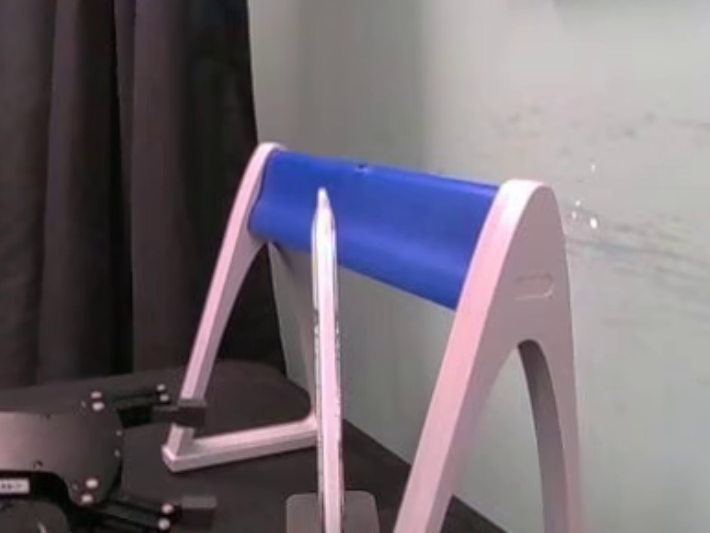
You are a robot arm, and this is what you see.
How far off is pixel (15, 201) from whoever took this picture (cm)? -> 109.4 cm
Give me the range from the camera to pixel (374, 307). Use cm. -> 115.5 cm
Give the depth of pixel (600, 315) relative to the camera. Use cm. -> 80.0 cm
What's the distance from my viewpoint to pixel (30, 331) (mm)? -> 1132 mm
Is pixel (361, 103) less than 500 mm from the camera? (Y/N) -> N
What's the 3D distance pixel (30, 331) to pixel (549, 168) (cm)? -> 82.9 cm
